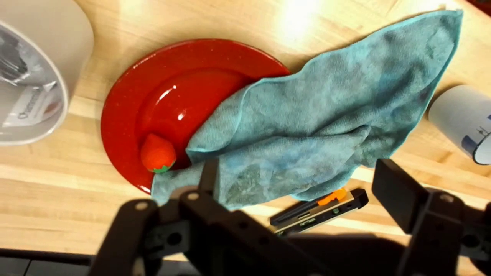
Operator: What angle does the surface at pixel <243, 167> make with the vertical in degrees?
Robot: 75
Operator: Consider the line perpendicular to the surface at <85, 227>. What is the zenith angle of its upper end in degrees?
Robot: 0
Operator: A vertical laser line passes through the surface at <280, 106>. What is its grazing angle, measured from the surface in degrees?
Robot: 78
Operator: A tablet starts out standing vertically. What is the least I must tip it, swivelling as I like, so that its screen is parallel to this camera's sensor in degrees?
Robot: 50
